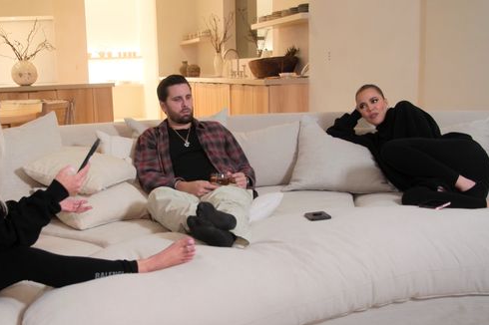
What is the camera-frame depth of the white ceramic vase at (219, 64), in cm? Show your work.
Edge pixels: (218, 52), (218, 77)
Actual size across the view ~ 30.4 cm
Size in the image = 77 - 52 = 25 px
Focal length ~ 640 px
Depth = focal length * actual size / size in the image = 640 * 30.4 / 25 = 778.2 cm
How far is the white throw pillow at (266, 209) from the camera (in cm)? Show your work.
Edge pixels: (249, 210), (283, 197)
Actual size across the view ~ 15.7 cm
Size in the image = sqrt((283 - 249)**2 + (210 - 197)**2) = 36 px
Depth = focal length * actual size / size in the image = 640 * 15.7 / 36 = 279.1 cm
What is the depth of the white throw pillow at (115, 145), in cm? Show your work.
Edge pixels: (96, 133), (135, 142)
Actual size across the view ~ 20.2 cm
Size in the image = sqrt((135 - 96)**2 + (142 - 133)**2) = 40 px
Depth = focal length * actual size / size in the image = 640 * 20.2 / 40 = 323.2 cm
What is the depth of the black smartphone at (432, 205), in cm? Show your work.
Edge pixels: (417, 205), (450, 205)
Actual size across the view ~ 14.2 cm
Size in the image = 450 - 417 = 33 px
Depth = focal length * actual size / size in the image = 640 * 14.2 / 33 = 275.4 cm
